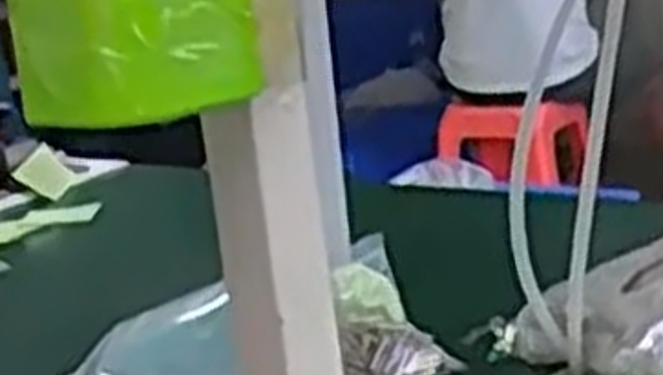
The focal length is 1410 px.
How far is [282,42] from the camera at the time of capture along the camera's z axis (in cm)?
52.3

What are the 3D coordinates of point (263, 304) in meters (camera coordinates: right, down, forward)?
(-0.026, 0.045, 0.542)

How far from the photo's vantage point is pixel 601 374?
3.164 feet

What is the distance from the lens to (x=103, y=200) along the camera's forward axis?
188.9cm

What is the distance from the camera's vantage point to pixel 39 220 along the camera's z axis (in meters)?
1.79

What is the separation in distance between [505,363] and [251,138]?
53.1 cm

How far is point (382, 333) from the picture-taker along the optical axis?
1.00 metres

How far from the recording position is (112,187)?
6.202ft

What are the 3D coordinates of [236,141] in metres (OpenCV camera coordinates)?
(-0.035, -0.017, 0.525)

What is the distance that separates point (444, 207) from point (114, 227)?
0.45 meters

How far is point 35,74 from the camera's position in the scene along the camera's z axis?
491 mm

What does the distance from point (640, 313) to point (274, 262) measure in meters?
0.51

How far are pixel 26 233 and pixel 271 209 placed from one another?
4.264 feet

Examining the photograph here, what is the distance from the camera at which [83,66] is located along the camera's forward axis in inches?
18.50

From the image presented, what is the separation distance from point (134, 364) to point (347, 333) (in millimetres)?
165

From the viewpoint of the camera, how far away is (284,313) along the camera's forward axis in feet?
1.79

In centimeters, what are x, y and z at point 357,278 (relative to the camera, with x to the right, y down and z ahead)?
(1.8, 6.6, 103.3)
